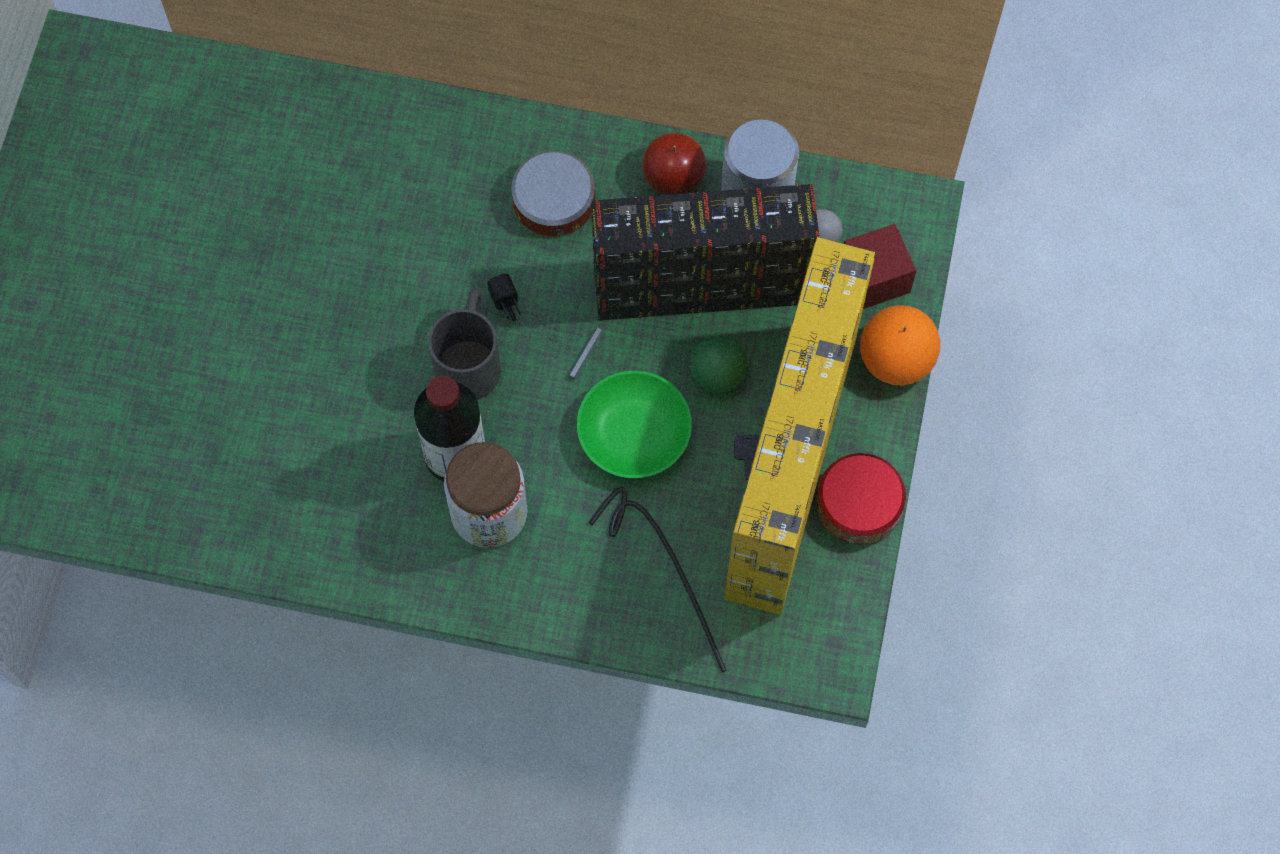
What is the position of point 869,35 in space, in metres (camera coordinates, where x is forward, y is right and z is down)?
(2.651, 0.261, -0.445)

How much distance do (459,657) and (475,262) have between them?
0.684 metres

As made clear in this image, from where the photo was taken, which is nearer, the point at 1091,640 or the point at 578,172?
the point at 578,172

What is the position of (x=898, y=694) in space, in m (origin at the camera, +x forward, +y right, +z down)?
(2.875, 0.319, 0.330)

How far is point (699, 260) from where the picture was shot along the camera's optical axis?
2.242 metres

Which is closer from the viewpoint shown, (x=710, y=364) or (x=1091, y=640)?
(x=710, y=364)

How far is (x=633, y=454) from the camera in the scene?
230.3 centimetres

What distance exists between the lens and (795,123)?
2878mm

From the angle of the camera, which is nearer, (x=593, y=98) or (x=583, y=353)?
(x=583, y=353)

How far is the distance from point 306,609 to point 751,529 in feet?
1.564

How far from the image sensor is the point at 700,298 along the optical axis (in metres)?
2.327

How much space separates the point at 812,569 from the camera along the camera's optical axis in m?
2.266

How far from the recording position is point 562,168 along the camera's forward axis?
2380 mm

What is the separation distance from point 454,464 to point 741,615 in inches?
12.39

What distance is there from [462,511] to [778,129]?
1.631 ft

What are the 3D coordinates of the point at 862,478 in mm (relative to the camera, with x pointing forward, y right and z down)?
(2262, 216, 50)

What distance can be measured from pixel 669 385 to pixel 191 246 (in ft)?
1.689

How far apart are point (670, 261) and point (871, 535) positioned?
327 millimetres

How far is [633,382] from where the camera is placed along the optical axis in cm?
231.7

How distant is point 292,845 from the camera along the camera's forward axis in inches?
110.47

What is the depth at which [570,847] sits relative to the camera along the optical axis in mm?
2806
